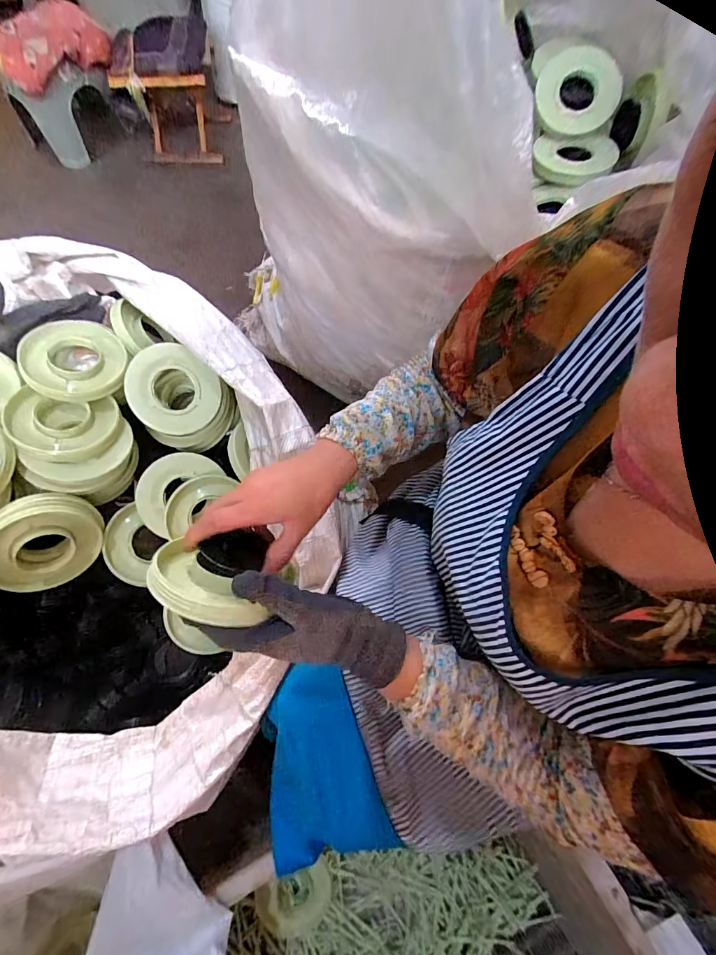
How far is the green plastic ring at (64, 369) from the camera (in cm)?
55.4
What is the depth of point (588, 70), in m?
0.62
